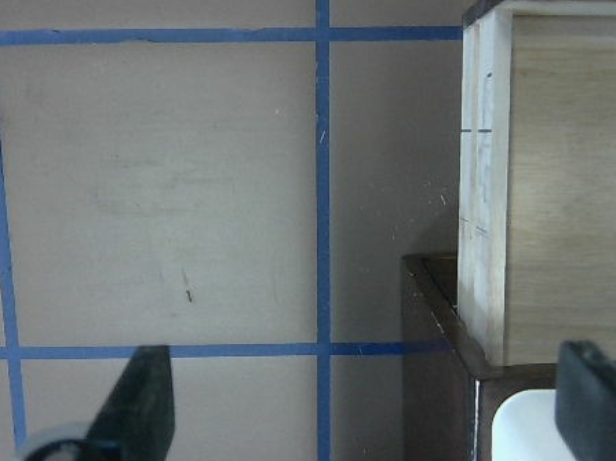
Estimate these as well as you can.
### Which is closer: the point at column 363, row 191, the point at column 170, row 395?
the point at column 170, row 395

### Which one is more in the foreground, the point at column 608, row 200 or the point at column 487, row 447?
the point at column 487, row 447

### Which is the closer of the two, the point at column 600, row 432 or the point at column 471, row 149?
the point at column 600, row 432

### What is the distance between the camera and the point at column 403, row 308?
474 millimetres

